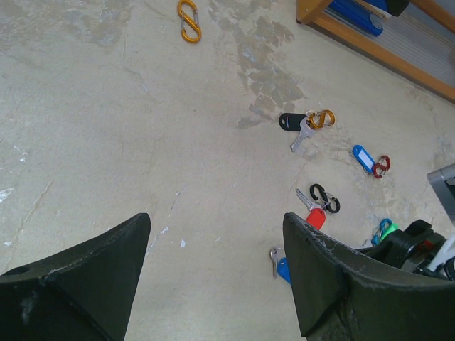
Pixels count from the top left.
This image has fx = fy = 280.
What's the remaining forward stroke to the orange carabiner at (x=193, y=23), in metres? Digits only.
0.248
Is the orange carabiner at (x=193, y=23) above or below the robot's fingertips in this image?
above
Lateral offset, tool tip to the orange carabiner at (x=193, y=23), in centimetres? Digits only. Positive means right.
-3.2
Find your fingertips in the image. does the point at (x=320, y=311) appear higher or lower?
lower
